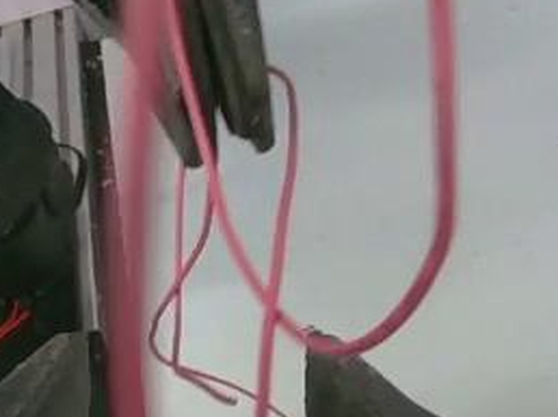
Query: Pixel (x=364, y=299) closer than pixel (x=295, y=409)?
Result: no
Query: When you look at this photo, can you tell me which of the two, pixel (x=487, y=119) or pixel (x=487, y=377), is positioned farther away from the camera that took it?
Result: pixel (x=487, y=119)
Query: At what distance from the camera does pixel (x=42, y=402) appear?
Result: about 0.105 m
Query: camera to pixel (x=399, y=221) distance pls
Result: about 0.555 m
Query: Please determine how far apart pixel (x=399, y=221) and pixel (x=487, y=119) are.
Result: about 0.107 m
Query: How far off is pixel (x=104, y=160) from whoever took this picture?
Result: about 0.641 m
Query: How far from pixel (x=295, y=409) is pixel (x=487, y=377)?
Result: about 0.392 m
